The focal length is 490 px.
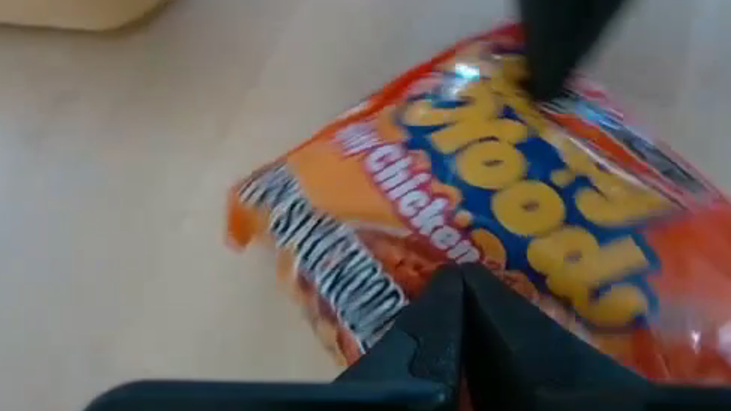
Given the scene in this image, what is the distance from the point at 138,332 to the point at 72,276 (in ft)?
0.098

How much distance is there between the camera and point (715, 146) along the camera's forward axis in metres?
0.139

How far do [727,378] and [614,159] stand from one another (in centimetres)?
5.7

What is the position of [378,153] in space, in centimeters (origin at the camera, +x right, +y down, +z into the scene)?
(0.4, -1.4, 12.8)

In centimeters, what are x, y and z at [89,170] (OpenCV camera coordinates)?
(-9.2, -1.2, 17.1)

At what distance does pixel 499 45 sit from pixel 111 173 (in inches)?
5.19

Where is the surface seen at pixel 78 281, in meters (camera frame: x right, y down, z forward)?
(-0.088, 0.023, 0.158)

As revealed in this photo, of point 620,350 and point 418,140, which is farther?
point 418,140

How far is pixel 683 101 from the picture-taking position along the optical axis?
146 mm

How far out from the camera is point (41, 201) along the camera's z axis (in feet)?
0.556

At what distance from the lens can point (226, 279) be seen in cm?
15.0

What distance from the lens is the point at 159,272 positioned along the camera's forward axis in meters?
0.155

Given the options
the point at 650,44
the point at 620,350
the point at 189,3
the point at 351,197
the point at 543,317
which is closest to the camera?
the point at 543,317

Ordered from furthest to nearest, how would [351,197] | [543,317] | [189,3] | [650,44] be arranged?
[189,3] → [650,44] → [351,197] → [543,317]

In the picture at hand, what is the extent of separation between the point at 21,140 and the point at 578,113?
0.607ft

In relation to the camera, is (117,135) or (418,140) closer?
(418,140)

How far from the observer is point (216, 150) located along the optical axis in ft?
0.543

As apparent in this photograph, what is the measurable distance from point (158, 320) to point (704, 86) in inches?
7.30

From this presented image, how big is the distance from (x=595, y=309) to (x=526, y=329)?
0.047m

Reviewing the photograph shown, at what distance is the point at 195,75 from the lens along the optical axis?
0.177 metres

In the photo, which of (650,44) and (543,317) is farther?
(650,44)

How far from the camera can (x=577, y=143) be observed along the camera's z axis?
0.407ft

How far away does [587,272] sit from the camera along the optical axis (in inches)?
4.36
